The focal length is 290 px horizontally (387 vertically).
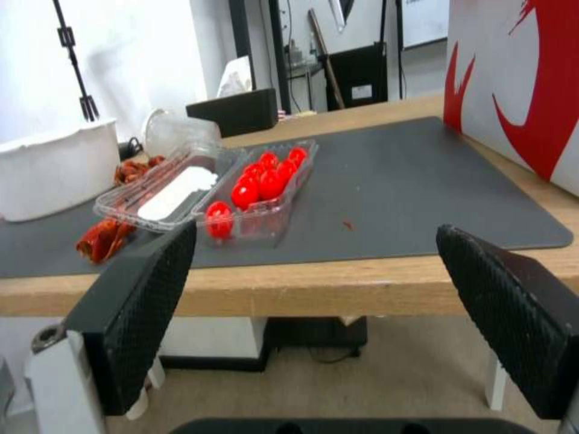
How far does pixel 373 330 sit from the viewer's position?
122.8 cm

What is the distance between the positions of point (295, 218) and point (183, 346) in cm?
115.5

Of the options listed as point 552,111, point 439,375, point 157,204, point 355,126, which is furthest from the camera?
point 439,375

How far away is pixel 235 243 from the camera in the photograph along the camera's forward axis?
0.28 metres

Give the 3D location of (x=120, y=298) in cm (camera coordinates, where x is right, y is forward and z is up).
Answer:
(-4.4, 7.5, -1.6)

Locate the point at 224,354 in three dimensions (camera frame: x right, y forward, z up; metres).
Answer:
(-0.284, 1.226, -0.435)

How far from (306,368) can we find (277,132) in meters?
0.74

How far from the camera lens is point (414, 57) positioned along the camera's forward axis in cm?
247.4

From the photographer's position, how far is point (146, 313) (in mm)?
82

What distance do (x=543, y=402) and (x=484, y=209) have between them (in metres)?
0.21

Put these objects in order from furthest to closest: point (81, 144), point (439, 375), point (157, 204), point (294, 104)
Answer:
point (294, 104)
point (439, 375)
point (81, 144)
point (157, 204)

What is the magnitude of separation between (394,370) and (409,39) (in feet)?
6.56

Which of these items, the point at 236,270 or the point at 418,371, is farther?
the point at 418,371

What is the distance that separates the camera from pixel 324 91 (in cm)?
265.0

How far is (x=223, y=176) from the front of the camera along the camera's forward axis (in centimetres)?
36.8

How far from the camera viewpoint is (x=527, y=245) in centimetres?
20.2

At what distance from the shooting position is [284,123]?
0.80m

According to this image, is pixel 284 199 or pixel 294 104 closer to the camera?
pixel 284 199

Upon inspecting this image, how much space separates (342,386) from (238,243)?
3.011ft

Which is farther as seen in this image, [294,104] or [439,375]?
[294,104]

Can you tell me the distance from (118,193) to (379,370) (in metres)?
1.02

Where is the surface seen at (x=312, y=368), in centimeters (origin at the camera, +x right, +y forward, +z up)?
(8.2, 113.4, -44.3)

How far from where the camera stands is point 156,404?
1141mm
